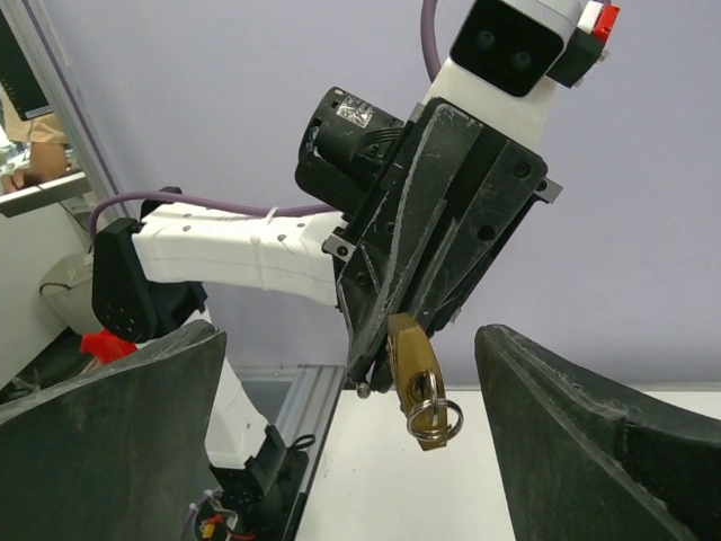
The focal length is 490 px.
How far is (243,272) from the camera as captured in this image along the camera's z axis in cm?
39.1

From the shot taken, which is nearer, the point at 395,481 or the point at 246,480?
the point at 246,480

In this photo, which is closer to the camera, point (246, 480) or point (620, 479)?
point (620, 479)

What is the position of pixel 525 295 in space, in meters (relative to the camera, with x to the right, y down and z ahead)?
(0.244, 0.038, 0.720)

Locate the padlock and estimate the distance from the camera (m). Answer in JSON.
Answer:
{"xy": [412, 358], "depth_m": 0.161}

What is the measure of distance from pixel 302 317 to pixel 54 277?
2196 millimetres

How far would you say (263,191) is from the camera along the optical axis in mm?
707

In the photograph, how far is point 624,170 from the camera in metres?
0.594

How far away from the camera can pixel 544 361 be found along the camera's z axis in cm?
10.5

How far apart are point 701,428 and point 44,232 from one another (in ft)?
9.805

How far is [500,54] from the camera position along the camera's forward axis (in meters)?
0.211

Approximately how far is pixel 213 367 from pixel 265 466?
494 mm

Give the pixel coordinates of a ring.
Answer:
[430, 417]

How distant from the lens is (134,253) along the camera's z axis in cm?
40.5

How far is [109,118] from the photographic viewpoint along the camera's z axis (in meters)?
0.692

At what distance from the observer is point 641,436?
6.4 centimetres

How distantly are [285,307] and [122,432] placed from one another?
75.5 centimetres

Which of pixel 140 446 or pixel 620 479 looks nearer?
pixel 620 479

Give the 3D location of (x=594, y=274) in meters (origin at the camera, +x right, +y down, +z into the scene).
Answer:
(0.327, 0.006, 0.678)
